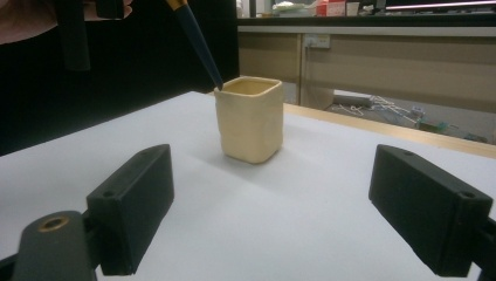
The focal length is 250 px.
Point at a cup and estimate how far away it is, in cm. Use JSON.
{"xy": [252, 121], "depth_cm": 33.8}
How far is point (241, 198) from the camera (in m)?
0.315
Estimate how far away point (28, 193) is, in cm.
35.0
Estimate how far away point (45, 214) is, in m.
0.311
